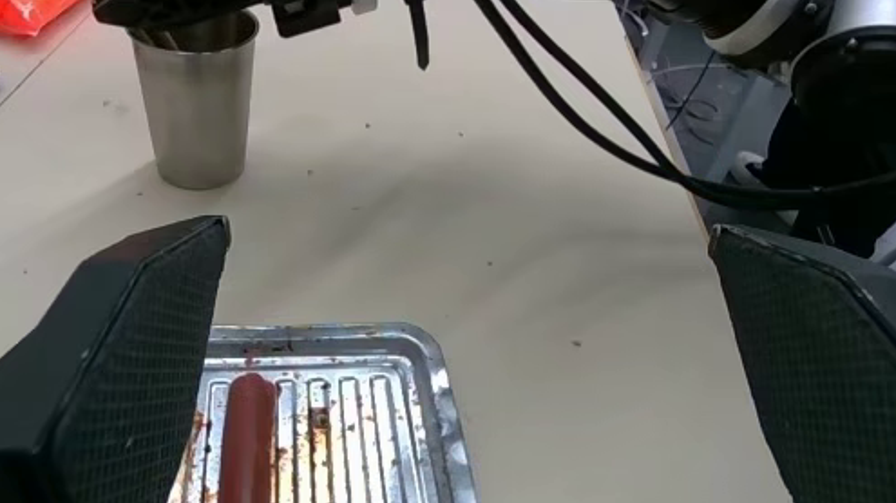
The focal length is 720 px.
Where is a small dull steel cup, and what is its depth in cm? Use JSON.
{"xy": [194, 98], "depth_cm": 33.2}
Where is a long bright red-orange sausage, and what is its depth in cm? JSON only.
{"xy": [239, 498], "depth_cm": 23.0}
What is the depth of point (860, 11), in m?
0.292
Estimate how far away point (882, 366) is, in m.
0.067
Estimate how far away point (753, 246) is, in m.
0.092
